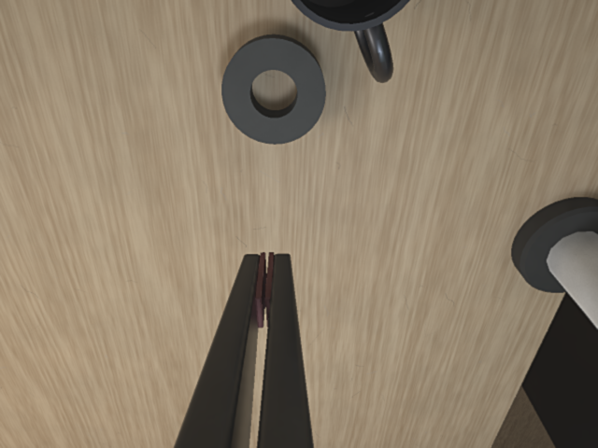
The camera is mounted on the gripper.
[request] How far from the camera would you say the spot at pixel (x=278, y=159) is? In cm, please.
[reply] around 32.5 cm
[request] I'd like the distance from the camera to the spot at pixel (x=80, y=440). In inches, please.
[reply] around 20.3 in
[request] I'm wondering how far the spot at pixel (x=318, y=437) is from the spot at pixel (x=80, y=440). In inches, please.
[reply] around 11.6 in
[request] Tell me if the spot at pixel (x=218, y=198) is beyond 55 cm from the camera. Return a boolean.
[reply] false
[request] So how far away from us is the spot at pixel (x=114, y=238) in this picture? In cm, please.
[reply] around 36.2 cm
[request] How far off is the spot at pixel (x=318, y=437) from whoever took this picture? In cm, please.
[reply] around 52.0 cm
